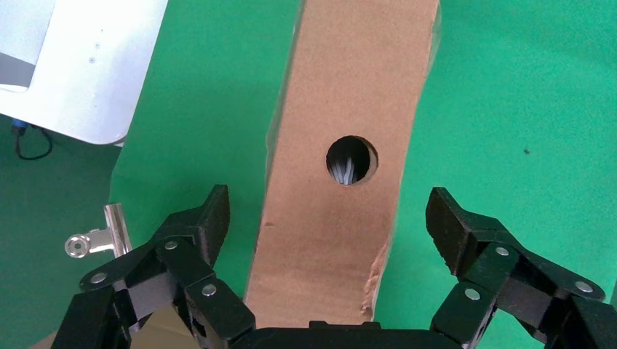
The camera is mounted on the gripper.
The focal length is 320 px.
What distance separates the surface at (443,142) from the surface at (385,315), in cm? 19.9 cm
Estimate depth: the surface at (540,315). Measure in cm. 9.6 cm
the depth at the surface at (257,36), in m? 0.339 m
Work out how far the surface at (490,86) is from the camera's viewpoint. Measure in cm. 33.1 cm
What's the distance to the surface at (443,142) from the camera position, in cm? 33.5 cm
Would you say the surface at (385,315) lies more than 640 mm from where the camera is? No
